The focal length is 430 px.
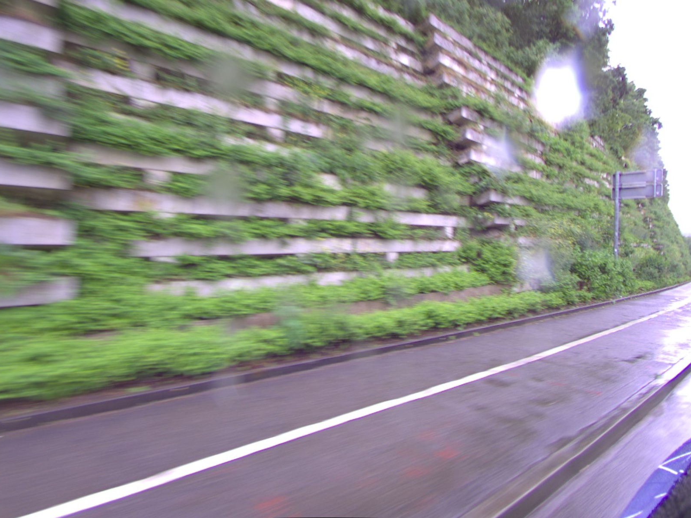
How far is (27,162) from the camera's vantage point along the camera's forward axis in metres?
4.30

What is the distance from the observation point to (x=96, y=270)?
457cm

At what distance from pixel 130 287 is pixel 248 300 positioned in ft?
4.81

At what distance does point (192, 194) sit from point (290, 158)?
72.3 inches

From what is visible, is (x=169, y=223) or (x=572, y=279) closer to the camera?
(x=169, y=223)

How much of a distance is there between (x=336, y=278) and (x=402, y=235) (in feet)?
6.86

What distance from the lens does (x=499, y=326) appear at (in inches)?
310

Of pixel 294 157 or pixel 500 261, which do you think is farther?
pixel 500 261

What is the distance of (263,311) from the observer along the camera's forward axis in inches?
230

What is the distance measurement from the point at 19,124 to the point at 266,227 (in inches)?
131

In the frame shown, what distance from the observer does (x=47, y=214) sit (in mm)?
4629

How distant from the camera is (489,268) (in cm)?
1084

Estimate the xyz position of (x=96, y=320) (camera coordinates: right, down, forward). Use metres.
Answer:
(-2.61, 0.62, 4.40)

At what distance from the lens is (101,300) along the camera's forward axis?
4.52 meters

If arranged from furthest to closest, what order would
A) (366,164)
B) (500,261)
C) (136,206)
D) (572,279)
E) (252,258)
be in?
(572,279) → (500,261) → (366,164) → (252,258) → (136,206)

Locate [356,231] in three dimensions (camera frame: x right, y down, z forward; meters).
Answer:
(0.20, -0.52, 8.29)

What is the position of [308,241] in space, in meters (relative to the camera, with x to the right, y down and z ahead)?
(-0.65, -0.29, 7.40)

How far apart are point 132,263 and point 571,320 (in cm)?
836

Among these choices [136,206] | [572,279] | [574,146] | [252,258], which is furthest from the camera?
[574,146]

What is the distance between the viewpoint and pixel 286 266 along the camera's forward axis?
23.0 ft

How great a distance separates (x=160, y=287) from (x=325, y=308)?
218cm

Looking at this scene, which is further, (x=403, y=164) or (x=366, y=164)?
(x=403, y=164)

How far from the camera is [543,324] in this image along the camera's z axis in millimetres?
8602
